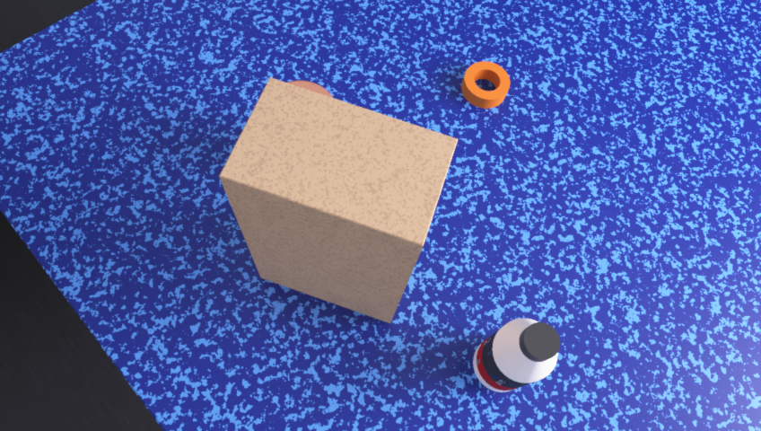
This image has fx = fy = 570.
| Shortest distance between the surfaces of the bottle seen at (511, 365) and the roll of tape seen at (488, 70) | 0.280m |
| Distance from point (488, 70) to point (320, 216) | 0.403m |
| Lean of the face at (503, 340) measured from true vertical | 29 deg |
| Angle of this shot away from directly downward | 23 deg |
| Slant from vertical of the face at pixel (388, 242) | 0 deg |
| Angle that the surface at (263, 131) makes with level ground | 0 deg |
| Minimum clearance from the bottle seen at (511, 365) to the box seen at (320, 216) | 0.091m |
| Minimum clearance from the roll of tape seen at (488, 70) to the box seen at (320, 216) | 0.205m |
